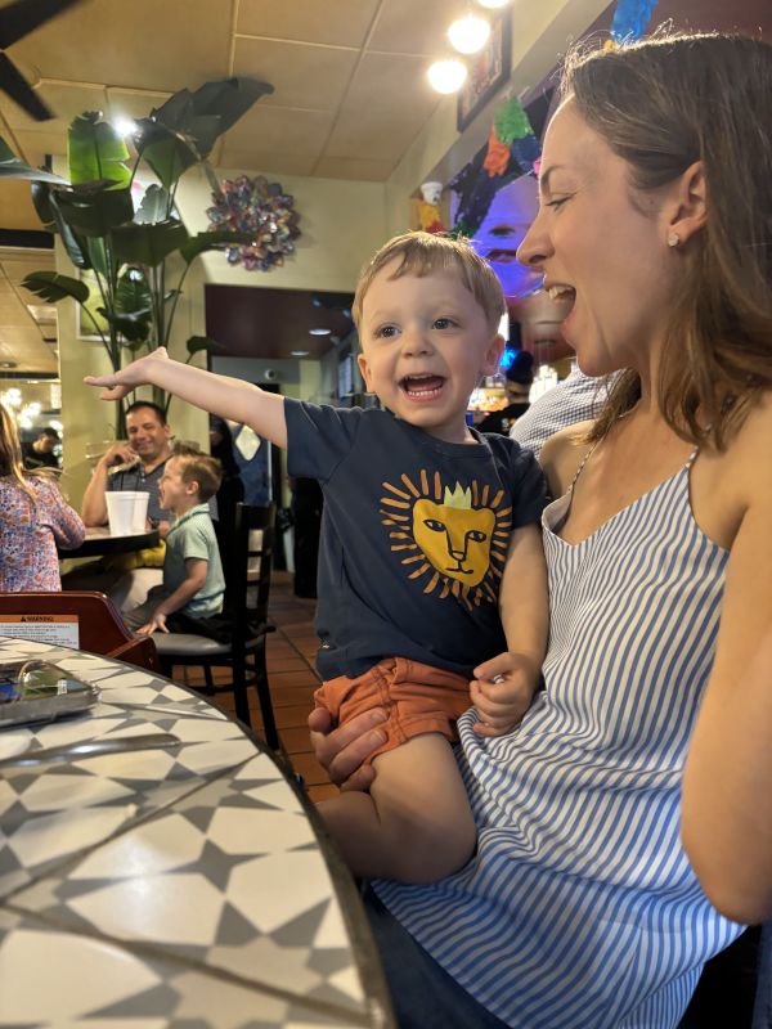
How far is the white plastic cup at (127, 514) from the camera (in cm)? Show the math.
Edges: (127, 491), (127, 536)
Actual size: about 17.3 cm
Apparent size = 536 - 491 = 45 px
Focal length: about 740 px
Distance from the camera = focal length * actual size / apparent size = 740 * 17.3 / 45 = 284.5 cm
